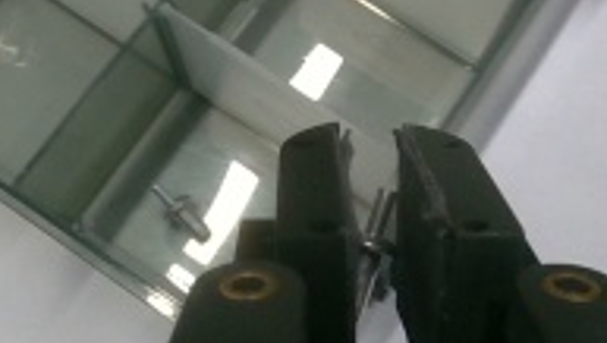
* **depth reading for pixel (309, 247):** 7.5 cm
* **pixel (215, 77) to pixel (325, 253) dist:** 9.5 cm
* **camera range to pixel (108, 45):** 18.7 cm
* **which nearer pixel (187, 224) vs pixel (325, 253):** pixel (325, 253)
